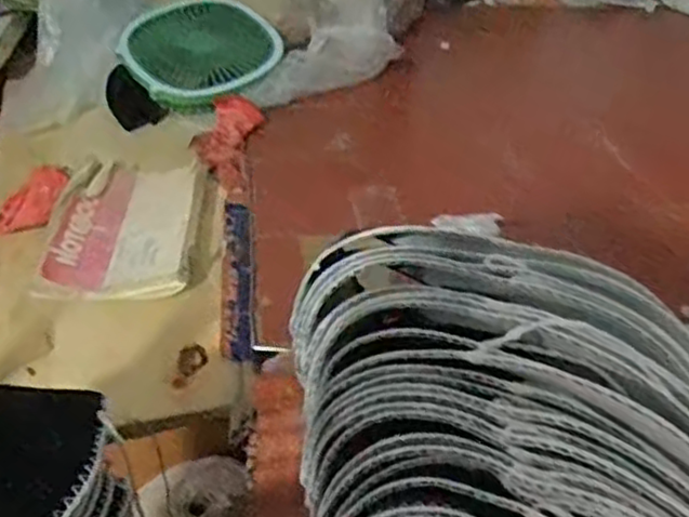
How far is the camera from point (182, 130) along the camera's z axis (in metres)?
0.918

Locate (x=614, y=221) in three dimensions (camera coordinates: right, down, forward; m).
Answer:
(0.264, -0.036, 0.751)

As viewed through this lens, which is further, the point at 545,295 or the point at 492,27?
the point at 492,27

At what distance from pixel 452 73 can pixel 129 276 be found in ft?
1.829

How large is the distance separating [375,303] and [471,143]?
445 mm

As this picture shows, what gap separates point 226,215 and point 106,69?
313 mm

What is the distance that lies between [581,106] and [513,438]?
2.300ft

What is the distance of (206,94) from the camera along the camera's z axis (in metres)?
0.898

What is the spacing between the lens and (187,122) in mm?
920

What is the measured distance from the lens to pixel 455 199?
0.765 m

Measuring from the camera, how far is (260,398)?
1.896 feet

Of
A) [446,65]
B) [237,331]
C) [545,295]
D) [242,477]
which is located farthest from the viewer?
[446,65]

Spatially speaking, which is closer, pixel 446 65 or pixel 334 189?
pixel 334 189

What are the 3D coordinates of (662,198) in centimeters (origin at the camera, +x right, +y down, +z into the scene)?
(32.3, -6.1, 78.1)

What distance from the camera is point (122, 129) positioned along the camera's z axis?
3.127ft

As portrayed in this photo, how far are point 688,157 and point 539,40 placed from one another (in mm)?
389

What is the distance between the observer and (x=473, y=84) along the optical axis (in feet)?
3.271

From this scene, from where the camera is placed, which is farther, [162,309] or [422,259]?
[162,309]

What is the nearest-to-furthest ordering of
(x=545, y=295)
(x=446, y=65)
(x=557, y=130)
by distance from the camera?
(x=545, y=295)
(x=557, y=130)
(x=446, y=65)

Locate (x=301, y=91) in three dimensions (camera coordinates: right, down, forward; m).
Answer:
(-0.052, -0.202, 0.922)

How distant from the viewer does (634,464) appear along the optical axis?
31.2cm

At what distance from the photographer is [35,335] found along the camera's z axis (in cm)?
66.4

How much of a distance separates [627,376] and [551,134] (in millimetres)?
566
